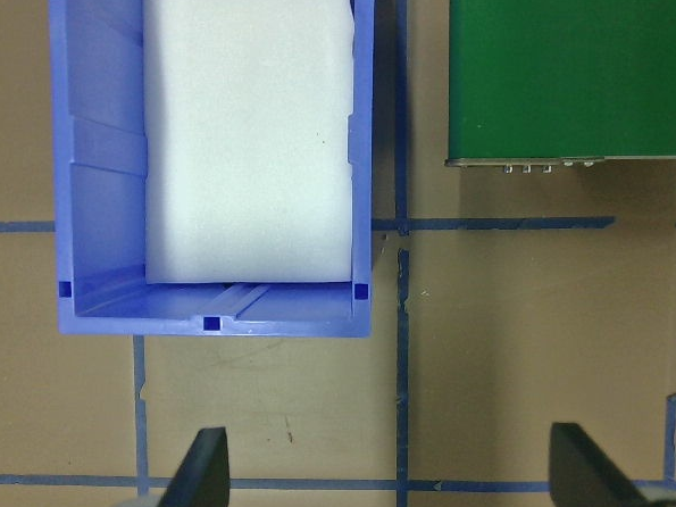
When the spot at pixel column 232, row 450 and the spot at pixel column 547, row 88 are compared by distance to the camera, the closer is the spot at pixel column 547, row 88.
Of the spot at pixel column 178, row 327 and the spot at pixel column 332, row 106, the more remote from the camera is the spot at pixel column 332, row 106.
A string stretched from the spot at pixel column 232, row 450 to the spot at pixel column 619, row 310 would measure fourteen inches.
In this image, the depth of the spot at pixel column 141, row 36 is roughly seventeen inches.
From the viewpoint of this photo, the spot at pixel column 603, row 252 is eighteen inches away.
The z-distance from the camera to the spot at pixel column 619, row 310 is eighteen inches.
